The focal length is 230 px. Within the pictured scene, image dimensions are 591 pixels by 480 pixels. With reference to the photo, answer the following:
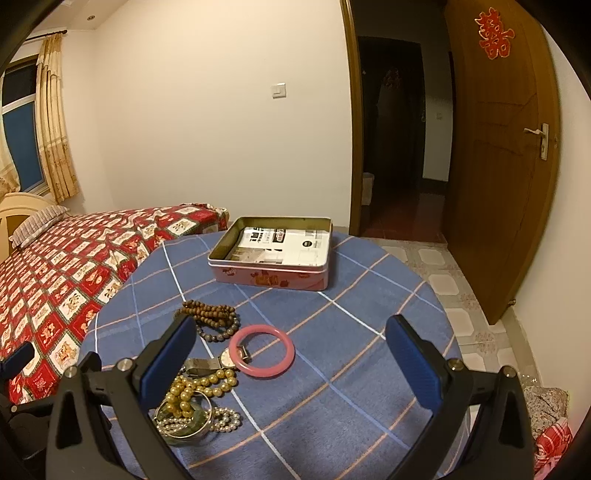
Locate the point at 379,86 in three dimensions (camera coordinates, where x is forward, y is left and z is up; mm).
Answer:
(2098, -1146, 2067)

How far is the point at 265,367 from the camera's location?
0.238 m

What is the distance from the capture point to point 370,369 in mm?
218

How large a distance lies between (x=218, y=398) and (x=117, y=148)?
7.637ft

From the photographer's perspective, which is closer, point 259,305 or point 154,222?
point 259,305

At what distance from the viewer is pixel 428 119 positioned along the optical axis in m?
2.120

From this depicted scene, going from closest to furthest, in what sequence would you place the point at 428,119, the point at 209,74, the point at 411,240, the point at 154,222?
the point at 154,222
the point at 209,74
the point at 411,240
the point at 428,119

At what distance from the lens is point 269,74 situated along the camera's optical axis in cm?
107.4

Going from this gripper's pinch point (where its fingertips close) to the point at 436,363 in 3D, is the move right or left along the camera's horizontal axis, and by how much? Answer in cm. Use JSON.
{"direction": "right", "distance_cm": 5.2}

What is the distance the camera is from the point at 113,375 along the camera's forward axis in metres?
0.053

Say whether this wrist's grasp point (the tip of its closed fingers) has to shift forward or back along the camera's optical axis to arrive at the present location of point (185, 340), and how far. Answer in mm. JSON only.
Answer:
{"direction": "back", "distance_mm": 37}

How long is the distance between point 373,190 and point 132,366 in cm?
268.6

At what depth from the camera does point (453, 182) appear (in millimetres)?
1304

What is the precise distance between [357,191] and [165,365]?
4.872 ft

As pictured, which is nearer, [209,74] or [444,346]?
[444,346]

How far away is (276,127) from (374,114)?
5.986ft

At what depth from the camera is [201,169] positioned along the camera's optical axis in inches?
59.88

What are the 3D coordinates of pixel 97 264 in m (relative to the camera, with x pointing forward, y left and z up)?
(0.434, 0.498, -0.034)

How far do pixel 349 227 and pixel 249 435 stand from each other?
151.0 centimetres

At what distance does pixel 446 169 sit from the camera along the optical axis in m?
2.401

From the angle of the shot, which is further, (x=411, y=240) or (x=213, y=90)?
(x=411, y=240)

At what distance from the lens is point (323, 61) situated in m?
0.968

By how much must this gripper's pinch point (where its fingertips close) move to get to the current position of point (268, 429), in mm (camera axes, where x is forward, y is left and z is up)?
(42, 20, -138)

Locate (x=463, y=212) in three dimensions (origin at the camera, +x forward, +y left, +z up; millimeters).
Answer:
(1165, -1177, 267)

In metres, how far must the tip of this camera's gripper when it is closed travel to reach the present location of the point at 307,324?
0.173

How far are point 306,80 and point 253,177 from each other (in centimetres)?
74.3

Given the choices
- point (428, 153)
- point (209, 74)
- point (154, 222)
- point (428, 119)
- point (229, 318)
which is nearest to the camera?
point (229, 318)
